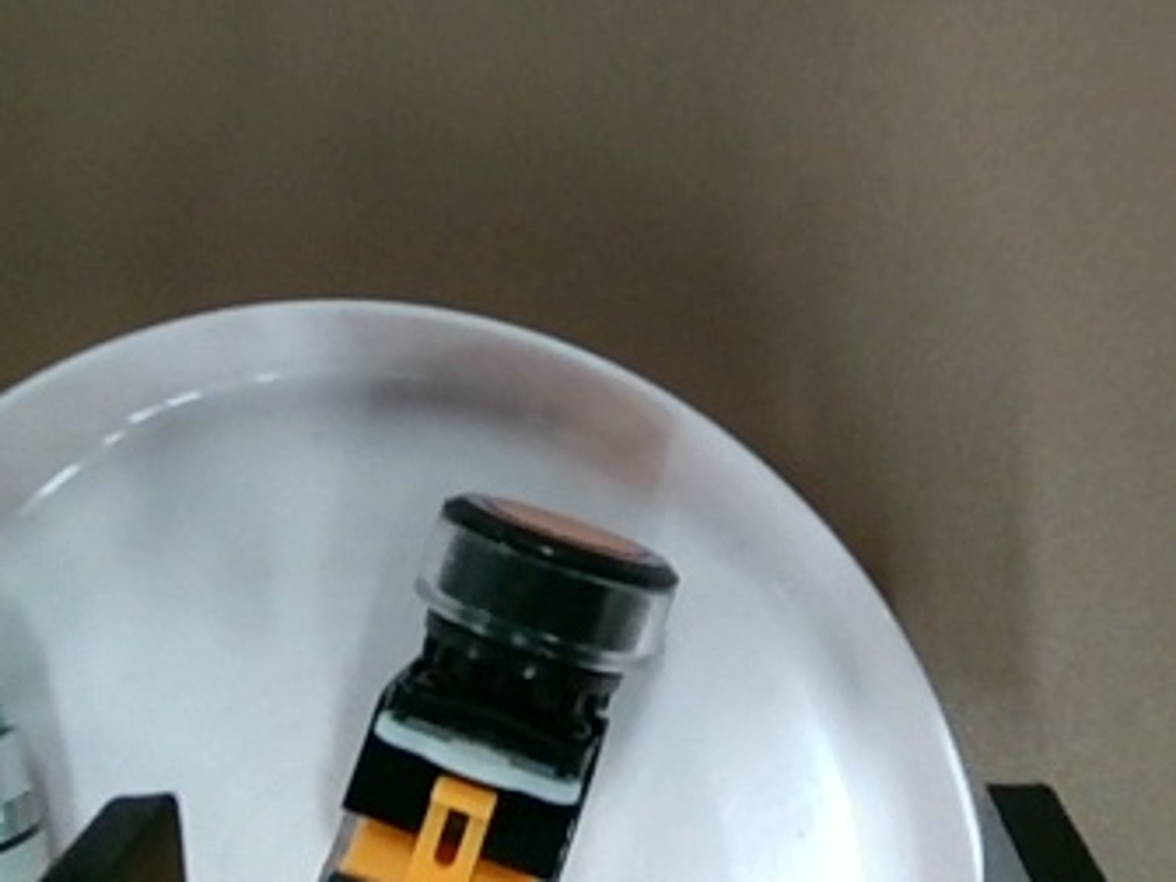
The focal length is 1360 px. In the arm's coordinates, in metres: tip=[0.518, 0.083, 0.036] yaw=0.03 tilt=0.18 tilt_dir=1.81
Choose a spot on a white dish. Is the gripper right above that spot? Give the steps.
White dish: at (768, 526)
Going straight down, the gripper lands at: (590, 795)
Offset right in the image ≈ 0.024 m
Offset up in the image ≈ 0.031 m
Image right, in the arm's axes = (cos(yaw), sin(yaw)) = (cos(0.03), sin(0.03)) = (1.000, 0.030)
Image up, in the arm's axes = (-sin(yaw), cos(yaw)) = (-0.030, 1.000)
Move = offset right × image right + offset up × image up = 0.024 × (1.000, 0.030) + 0.031 × (-0.030, 1.000) = (0.023, 0.032) m
Target = tip + move = (0.518, 0.083) + (0.023, 0.032) = (0.541, 0.115) m
Length of the move = √(0.023² + 0.032²) = 0.039 m
Lined up (within 0.02 m)? 0.039 ≥ 0.02, so no
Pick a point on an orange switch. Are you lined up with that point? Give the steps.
Orange switch: at (477, 803)
Going straight down, the gripper lands at: (590, 795)
Offset right in the image ≈ -0.014 m
Offset up in the image ≈ -0.001 m
Image right, in the arm's axes = (cos(yaw), sin(yaw)) = (cos(0.03), sin(0.03)) = (1.000, 0.030)
Image up, in the arm's axes = (-sin(yaw), cos(yaw)) = (-0.030, 1.000)
Move = offset right × image right + offset up × image up = -0.014 × (1.000, 0.030) + (-0.001) × (-0.030, 1.000) = (-0.014, -0.001) m
Target = tip + move = (0.518, 0.083) + (-0.014, -0.001) = (0.504, 0.082) m
Length of the move = √((-0.014)² + (-0.001)²) = 0.014 m
Lined up (within 0.02 m)? 0.014 < 0.02, so yes
